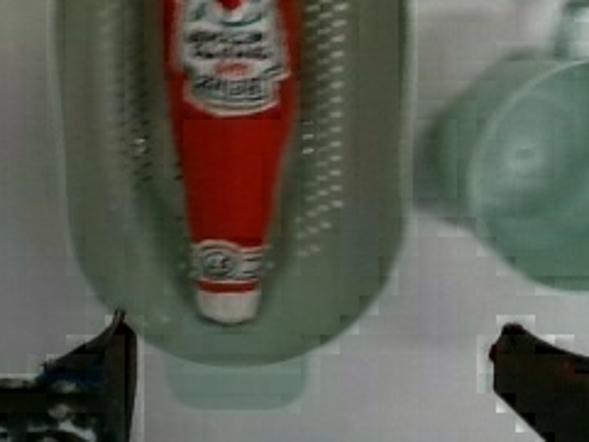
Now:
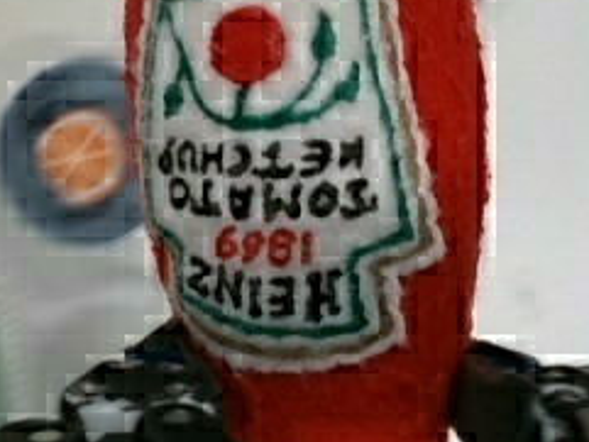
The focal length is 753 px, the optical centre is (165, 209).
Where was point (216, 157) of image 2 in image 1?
moved
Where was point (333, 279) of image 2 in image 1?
moved
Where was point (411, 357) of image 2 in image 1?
moved
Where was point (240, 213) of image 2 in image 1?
moved
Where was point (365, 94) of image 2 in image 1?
moved
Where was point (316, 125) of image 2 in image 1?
moved
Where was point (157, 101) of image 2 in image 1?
moved
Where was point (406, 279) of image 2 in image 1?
moved
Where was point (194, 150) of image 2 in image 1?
moved
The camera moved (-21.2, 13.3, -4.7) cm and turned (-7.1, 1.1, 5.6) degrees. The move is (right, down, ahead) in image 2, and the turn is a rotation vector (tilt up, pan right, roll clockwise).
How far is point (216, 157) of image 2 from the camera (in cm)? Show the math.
Same point in image 1: it moved, so can't triangulate
Depth by eye ≈ 12.4 cm
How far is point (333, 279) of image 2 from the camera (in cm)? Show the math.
Same point in image 1: it moved, so can't triangulate
Depth by eye ≈ 12.6 cm
